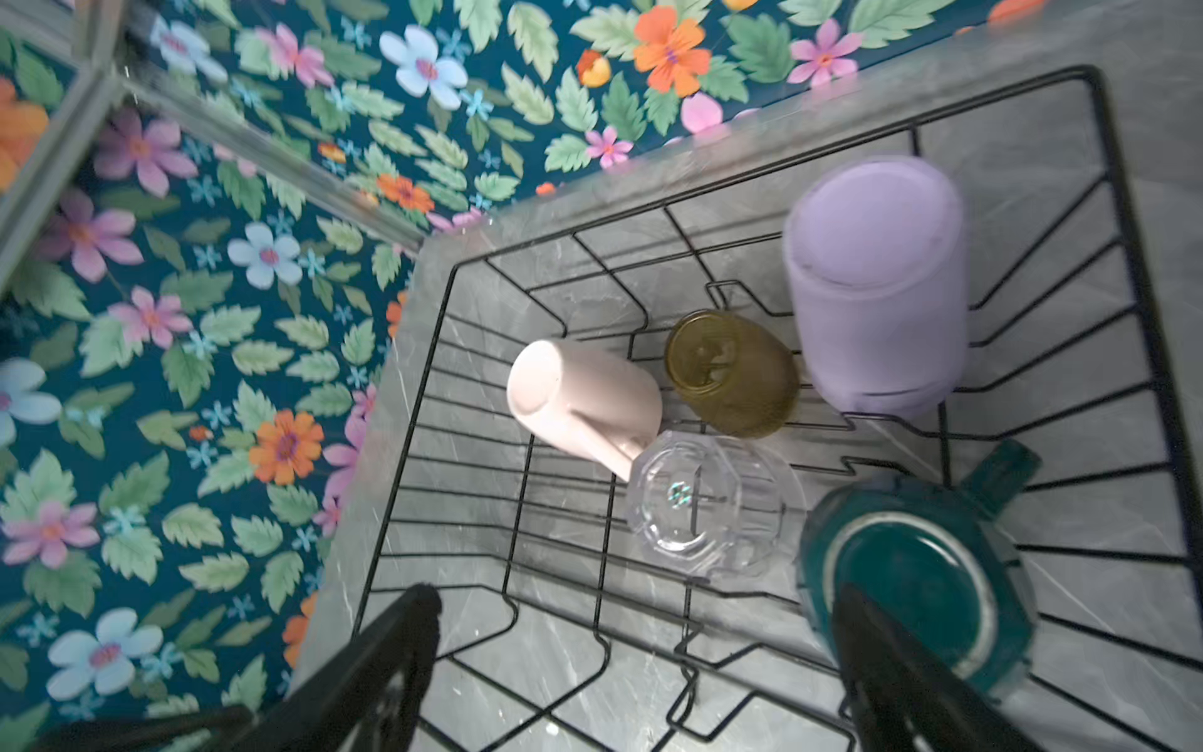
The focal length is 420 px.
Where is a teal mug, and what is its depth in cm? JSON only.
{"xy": [904, 536], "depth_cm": 14.1}
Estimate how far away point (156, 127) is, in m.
0.553
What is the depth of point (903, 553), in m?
0.140
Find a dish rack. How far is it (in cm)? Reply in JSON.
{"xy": [528, 515], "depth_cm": 42.4}
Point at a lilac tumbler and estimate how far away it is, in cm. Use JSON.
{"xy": [874, 228], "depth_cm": 15.8}
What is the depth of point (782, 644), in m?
0.270
